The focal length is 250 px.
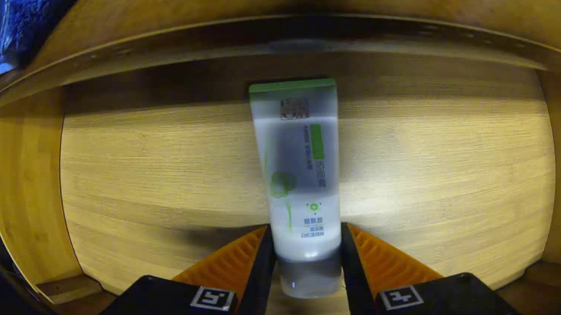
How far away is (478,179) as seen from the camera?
0.412 ft

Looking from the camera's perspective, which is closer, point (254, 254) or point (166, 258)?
point (254, 254)

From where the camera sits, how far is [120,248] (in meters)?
0.16

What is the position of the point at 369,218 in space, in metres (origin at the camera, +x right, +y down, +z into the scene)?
(0.052, 0.043, 0.135)

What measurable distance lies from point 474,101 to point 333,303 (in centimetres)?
19.7

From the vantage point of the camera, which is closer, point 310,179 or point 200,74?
point 310,179

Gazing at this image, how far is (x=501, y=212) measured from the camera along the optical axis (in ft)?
0.41

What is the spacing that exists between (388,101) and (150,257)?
21.1 cm

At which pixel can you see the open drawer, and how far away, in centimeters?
(123, 168), 14.9 centimeters

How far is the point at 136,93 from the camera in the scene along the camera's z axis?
0.14 metres

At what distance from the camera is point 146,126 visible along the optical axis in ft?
0.47

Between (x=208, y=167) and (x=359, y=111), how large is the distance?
93mm

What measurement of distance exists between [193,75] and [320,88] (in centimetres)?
8.1

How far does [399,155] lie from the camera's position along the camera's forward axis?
12.8 centimetres

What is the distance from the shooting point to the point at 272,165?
11.0cm

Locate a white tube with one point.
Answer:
(299, 176)

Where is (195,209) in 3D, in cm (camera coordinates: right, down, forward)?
(-5.4, 3.8, 14.6)

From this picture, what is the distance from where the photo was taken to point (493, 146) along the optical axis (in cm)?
12.1

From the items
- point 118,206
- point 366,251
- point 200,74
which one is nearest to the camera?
point 366,251
